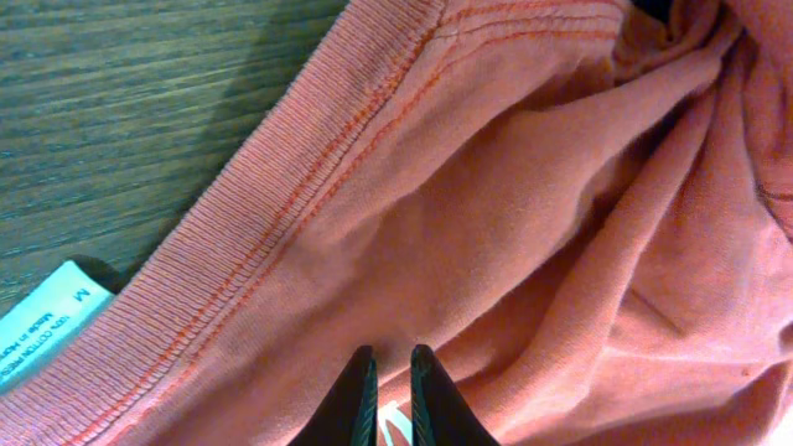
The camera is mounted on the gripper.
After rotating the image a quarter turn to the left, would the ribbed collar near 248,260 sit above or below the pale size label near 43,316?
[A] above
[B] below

[A] above

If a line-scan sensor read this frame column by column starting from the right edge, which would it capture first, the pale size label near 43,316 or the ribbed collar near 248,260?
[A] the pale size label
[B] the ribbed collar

[B] the ribbed collar

